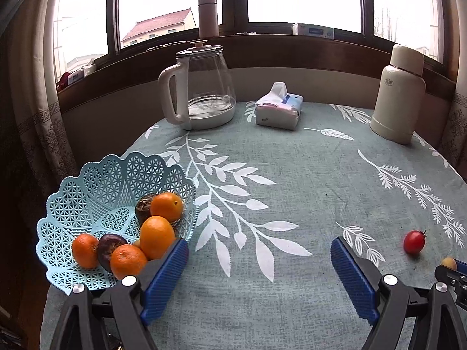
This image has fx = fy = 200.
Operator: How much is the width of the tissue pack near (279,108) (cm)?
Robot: about 9.9 centimetres
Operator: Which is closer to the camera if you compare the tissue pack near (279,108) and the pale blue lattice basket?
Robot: the pale blue lattice basket
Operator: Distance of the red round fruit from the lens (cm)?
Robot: about 17.8 centimetres
